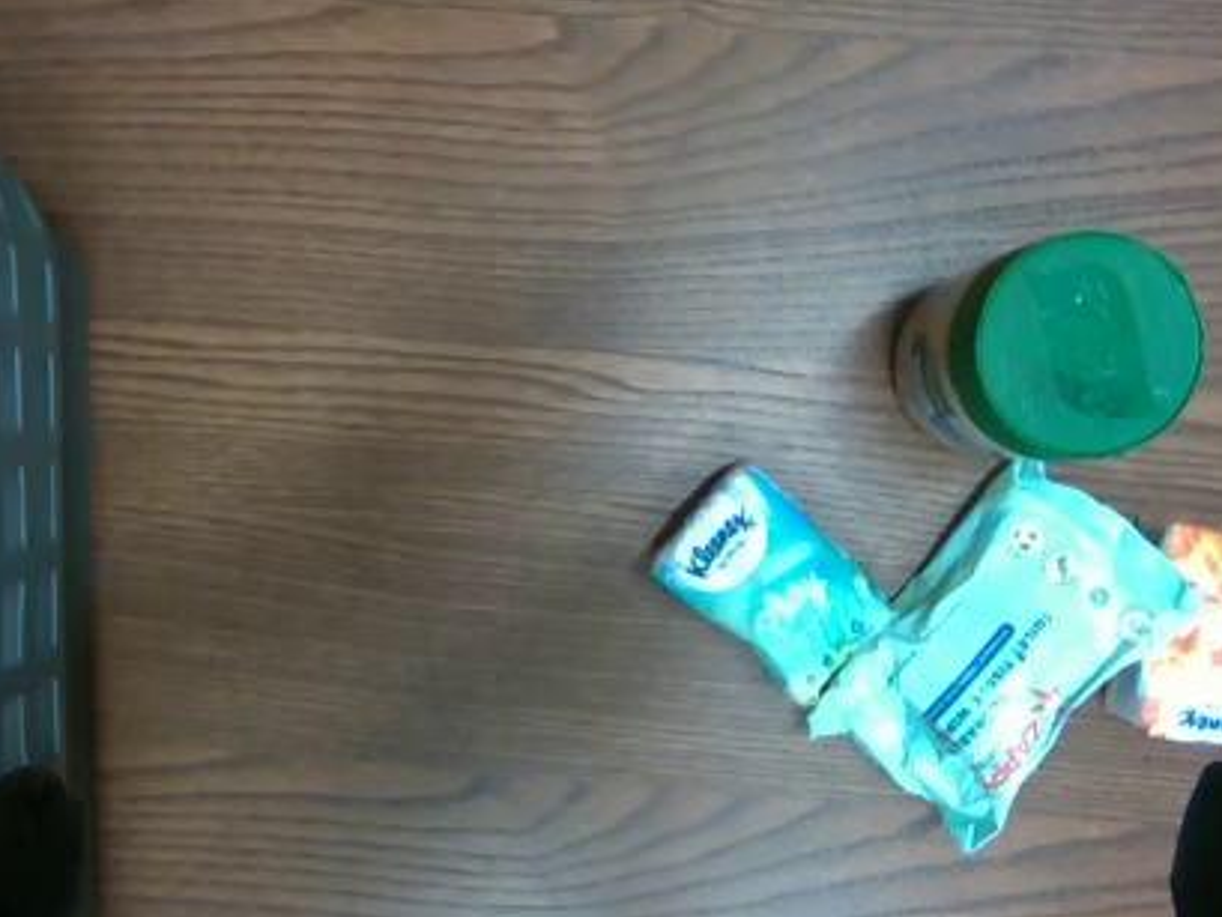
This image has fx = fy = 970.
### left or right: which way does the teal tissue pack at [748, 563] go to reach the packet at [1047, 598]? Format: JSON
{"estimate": "right"}

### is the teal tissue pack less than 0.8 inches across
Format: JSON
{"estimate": false}

